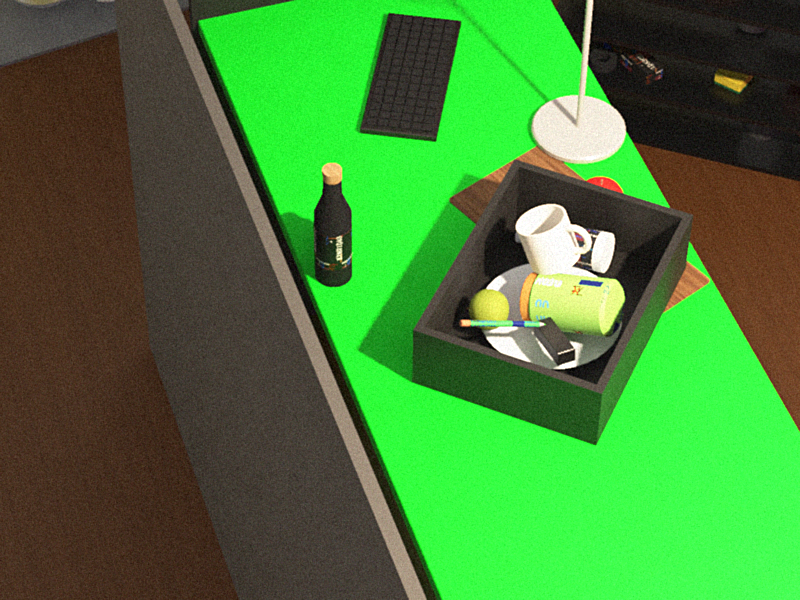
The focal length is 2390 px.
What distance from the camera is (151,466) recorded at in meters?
4.600

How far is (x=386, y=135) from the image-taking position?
4.010 meters

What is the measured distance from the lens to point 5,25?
544.8 cm

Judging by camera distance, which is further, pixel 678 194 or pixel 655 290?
pixel 678 194

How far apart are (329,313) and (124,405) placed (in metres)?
1.069

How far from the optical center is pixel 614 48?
203.68 inches

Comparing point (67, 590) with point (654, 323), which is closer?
point (654, 323)

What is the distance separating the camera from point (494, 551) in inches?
135.22

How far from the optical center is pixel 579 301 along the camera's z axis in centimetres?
361.8

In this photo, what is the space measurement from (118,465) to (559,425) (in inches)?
51.20

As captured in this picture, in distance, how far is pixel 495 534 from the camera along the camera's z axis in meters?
3.455

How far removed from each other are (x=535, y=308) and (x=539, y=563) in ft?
1.415

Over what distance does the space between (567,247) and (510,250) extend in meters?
0.199

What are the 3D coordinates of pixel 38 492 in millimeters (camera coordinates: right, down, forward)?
(-688, 366, 4555)

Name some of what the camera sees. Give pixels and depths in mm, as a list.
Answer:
- keyboard (411,77): 4088 mm
- mug (550,239): 3627 mm

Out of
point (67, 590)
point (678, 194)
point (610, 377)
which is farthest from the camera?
point (678, 194)

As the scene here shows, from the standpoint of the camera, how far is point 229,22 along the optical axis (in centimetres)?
420.6

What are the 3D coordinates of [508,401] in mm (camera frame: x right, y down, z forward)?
(162, 152, 3579)
